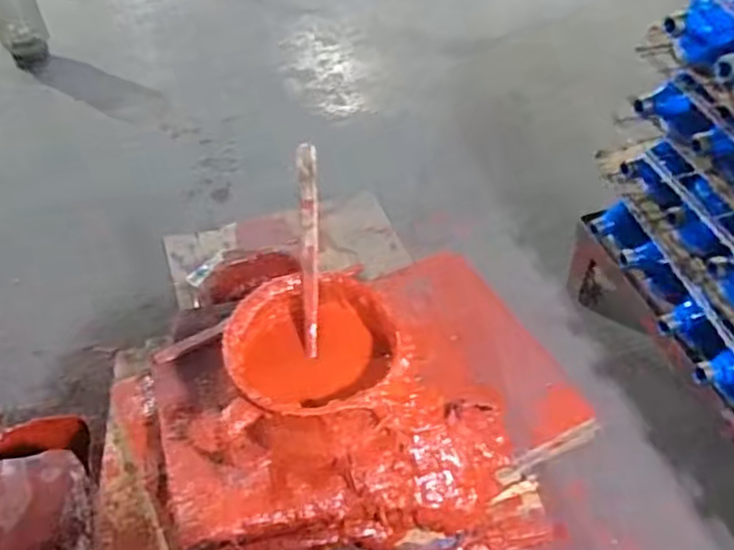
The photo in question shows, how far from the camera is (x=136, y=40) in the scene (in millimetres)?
2065

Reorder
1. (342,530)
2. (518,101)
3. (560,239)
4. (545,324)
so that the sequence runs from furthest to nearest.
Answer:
(518,101)
(560,239)
(545,324)
(342,530)

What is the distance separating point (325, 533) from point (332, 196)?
1.005m

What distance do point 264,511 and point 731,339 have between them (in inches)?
22.96

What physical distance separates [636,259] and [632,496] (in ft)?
1.074

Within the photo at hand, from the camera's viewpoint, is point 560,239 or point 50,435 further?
point 560,239

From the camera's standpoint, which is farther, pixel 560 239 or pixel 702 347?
pixel 560 239

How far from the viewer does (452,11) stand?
74.02 inches

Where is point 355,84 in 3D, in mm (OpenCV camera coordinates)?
(-30, -470, 1764)

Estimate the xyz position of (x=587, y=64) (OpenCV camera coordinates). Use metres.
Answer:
(0.475, -0.454, 1.550)

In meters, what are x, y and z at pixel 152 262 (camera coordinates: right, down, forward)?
(-0.408, -0.023, 1.337)

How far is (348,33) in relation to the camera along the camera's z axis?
1.959 m

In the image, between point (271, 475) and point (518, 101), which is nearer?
point (271, 475)

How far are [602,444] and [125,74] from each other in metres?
1.550

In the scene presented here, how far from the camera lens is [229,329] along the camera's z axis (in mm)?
580

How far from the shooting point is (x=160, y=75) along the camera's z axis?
6.208 feet

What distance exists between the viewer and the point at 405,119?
1.641 metres

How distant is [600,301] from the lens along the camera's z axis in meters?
1.204

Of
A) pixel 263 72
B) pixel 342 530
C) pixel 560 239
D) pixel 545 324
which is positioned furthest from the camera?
pixel 263 72

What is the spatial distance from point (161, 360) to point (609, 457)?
0.673m

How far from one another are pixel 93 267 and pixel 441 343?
2.979 ft

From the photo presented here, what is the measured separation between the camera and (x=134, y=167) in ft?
5.175

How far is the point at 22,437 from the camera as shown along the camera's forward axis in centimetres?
84.1
